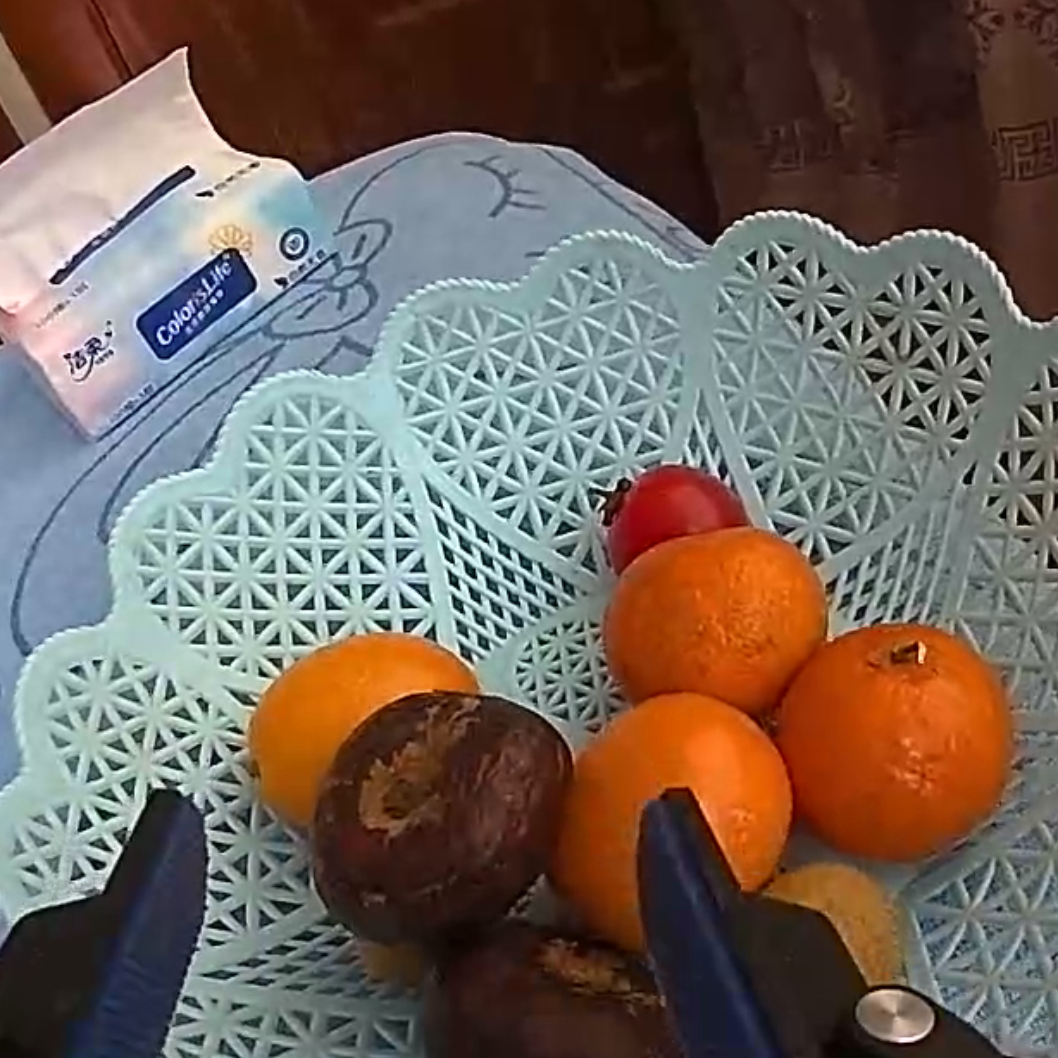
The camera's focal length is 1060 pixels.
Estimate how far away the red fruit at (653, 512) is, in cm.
21.0
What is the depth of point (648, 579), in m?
0.180
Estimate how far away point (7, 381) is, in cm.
47.0
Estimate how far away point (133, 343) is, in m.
0.380
